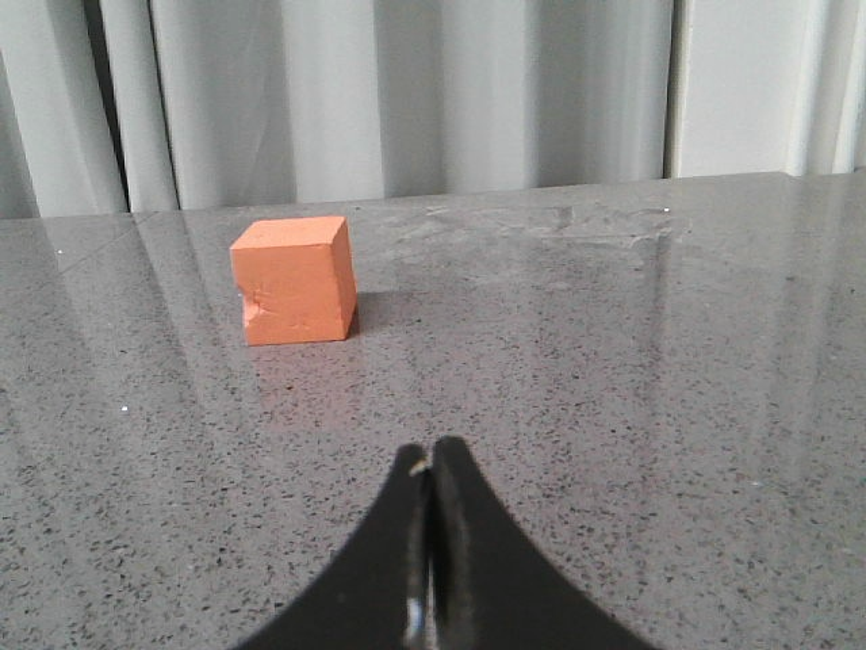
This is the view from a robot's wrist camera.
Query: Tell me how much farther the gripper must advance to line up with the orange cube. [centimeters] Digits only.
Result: 26.7
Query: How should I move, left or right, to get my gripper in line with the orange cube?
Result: left
